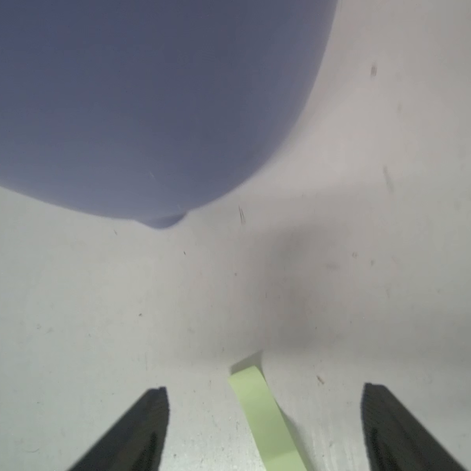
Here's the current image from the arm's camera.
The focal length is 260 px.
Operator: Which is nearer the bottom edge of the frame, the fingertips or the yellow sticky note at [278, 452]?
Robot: The yellow sticky note at [278, 452].
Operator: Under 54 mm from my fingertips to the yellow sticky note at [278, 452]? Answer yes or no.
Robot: No.
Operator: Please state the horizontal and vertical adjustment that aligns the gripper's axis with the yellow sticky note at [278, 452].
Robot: Right: 14 mm, down: 72 mm.
